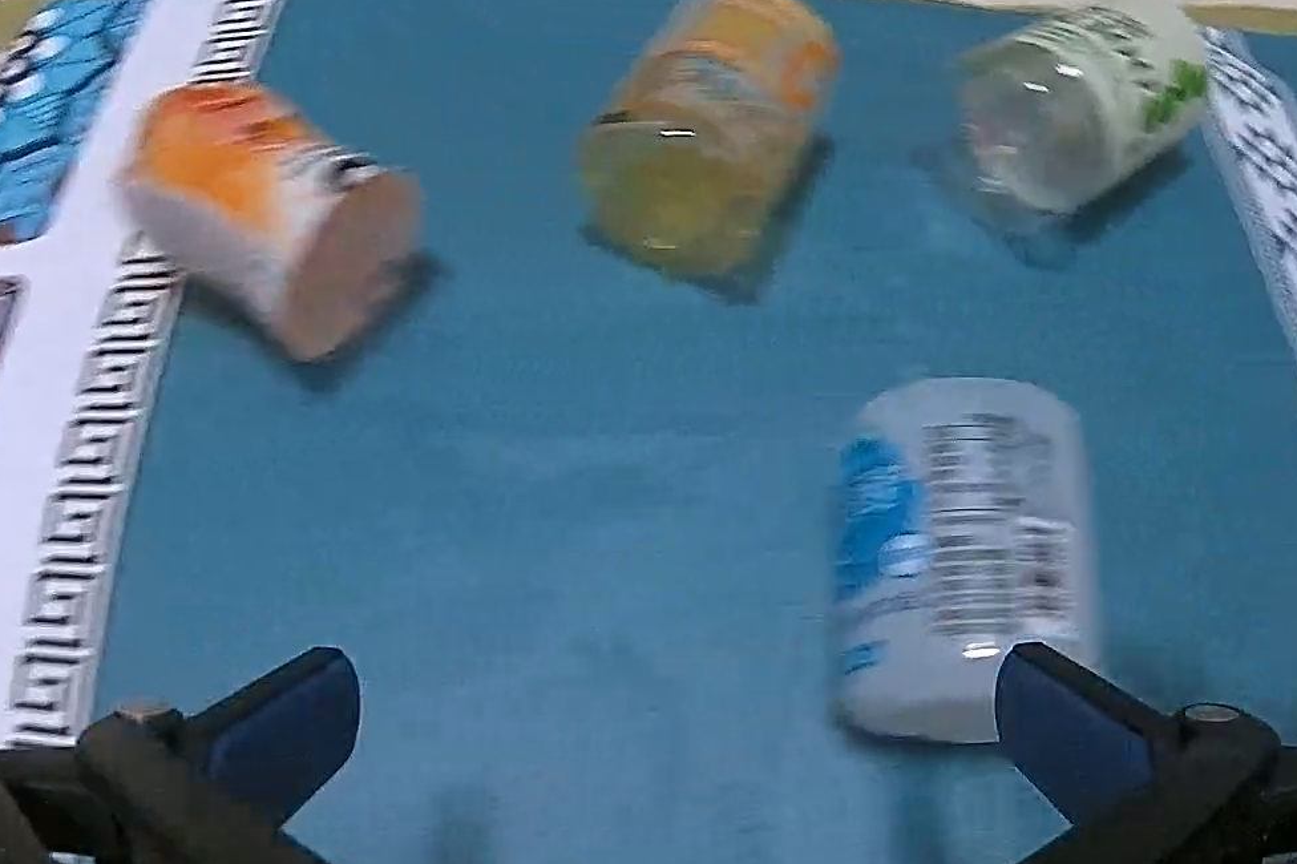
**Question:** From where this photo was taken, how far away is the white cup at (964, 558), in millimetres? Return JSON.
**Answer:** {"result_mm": 205}

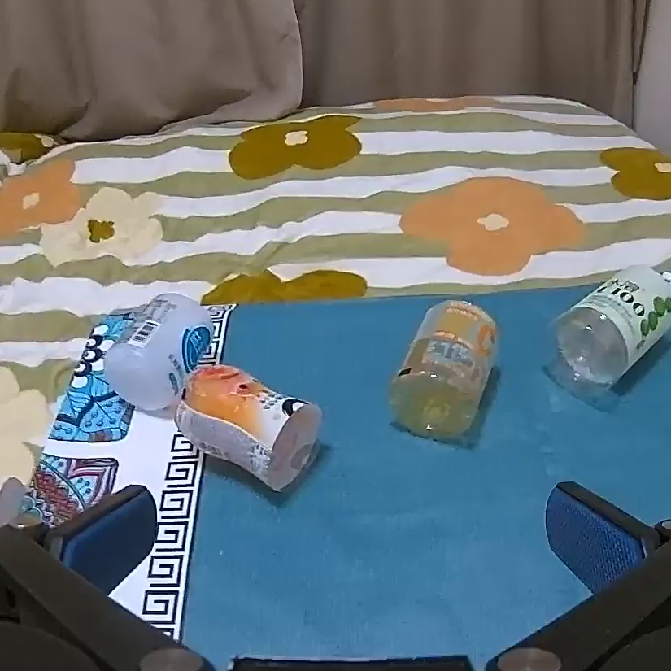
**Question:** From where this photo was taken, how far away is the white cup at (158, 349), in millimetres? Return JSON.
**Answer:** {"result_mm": 416}

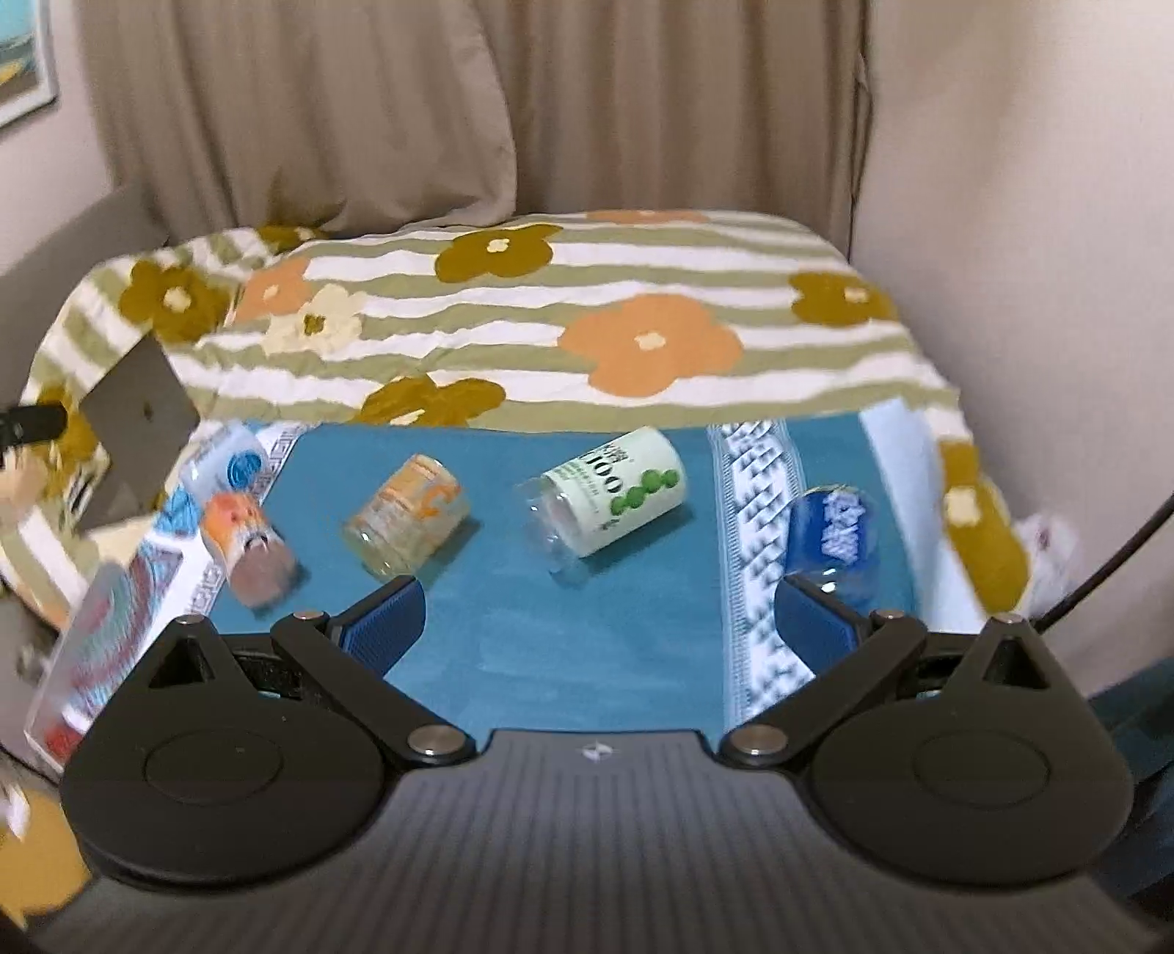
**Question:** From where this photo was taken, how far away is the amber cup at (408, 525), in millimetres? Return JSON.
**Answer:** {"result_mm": 342}

